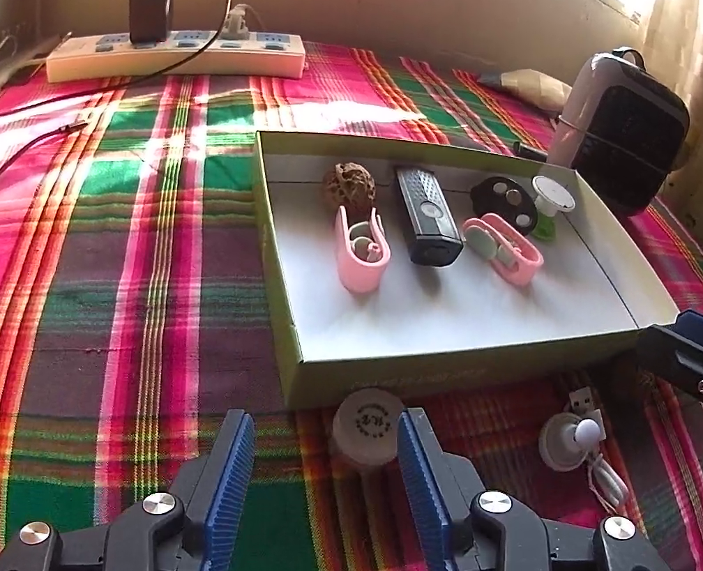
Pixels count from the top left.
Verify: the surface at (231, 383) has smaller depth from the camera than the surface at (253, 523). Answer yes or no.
No.
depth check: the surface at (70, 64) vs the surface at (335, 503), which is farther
The surface at (70, 64).
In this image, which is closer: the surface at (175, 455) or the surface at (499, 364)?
The surface at (175, 455).
